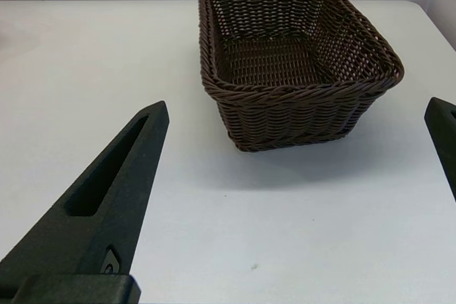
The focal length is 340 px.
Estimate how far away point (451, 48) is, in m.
0.530
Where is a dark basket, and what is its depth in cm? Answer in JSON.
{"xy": [300, 63], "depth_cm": 48.8}
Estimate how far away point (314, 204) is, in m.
0.311
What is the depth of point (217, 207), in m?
0.309
